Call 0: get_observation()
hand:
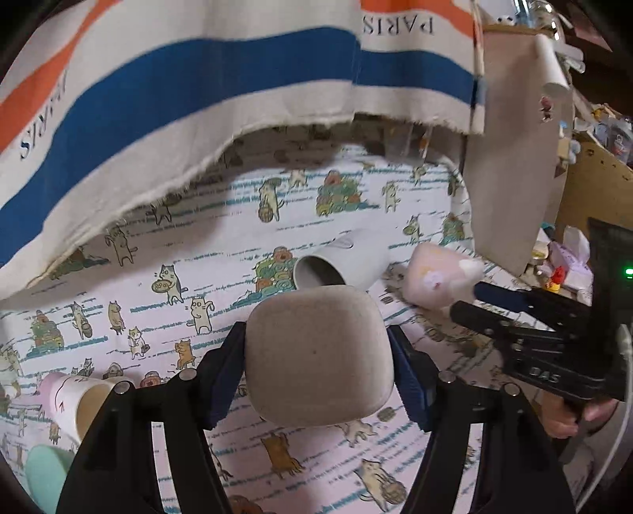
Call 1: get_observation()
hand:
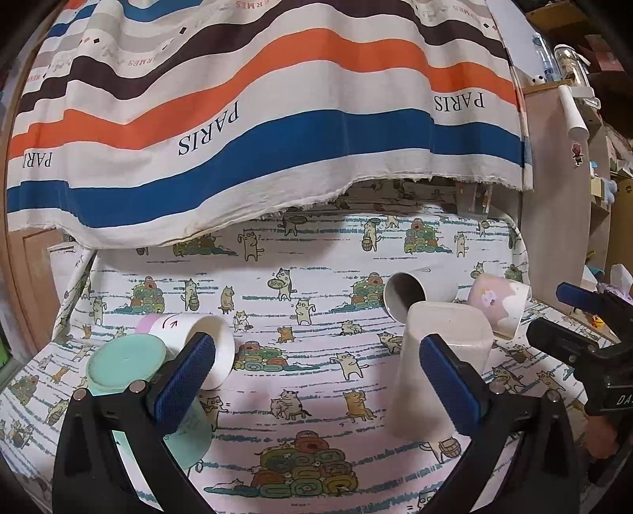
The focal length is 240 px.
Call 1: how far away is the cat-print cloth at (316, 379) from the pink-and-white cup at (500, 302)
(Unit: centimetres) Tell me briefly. Just about 26 cm.
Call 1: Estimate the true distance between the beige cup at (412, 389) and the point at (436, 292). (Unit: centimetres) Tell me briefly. Looks like 21 cm.
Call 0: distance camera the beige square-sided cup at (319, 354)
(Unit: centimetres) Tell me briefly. Depth: 10 cm.
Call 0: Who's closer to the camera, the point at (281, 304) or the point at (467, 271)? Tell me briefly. Closer: the point at (281, 304)
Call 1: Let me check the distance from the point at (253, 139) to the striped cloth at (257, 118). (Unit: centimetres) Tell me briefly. Approximately 3 cm.
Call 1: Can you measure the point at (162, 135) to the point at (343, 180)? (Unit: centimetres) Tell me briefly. Somewhere around 29 cm.
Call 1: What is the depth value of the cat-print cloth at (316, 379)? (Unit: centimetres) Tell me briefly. Approximately 23 cm.
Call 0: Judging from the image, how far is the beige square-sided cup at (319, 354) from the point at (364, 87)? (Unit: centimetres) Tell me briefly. Approximately 36 cm.
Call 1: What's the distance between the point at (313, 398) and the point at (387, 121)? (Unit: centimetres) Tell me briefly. Just about 37 cm.
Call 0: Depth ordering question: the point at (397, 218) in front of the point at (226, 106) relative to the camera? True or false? false
